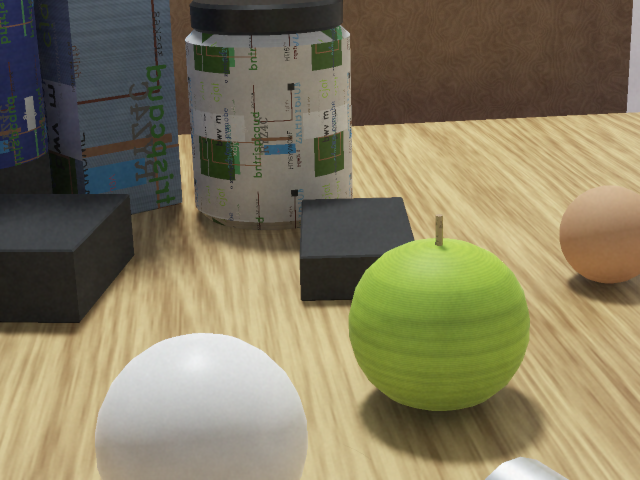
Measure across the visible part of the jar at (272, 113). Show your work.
Real span: about 8.4 cm
Opposite edges: (190, 115), (350, 113)
Span in the image = sqrt((350 - 190)^2 + (115 - 113)^2) = 160 px
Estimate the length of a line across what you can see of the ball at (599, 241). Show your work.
Real span: about 4.0 cm
Opposite edges: (599, 187), (599, 281)
Span in the image = 281 - 187 = 94 px
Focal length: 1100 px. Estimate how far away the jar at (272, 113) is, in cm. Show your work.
Distance = focal length * real span / span in the image = 1100 * 8.4 / 160 = 57.8 cm
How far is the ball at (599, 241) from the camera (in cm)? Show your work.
Distance = focal length * real span / span in the image = 1100 * 4.0 / 94 = 46.8 cm
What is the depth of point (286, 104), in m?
0.552
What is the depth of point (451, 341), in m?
0.342
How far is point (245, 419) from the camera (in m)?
0.273
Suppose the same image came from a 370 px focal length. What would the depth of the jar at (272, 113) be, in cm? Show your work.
Distance = focal length * real span / span in the image = 370 * 8.4 / 160 = 19.4 cm
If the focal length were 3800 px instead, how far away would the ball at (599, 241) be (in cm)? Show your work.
Distance = focal length * real span / span in the image = 3800 * 4.0 / 94 = 161.7 cm
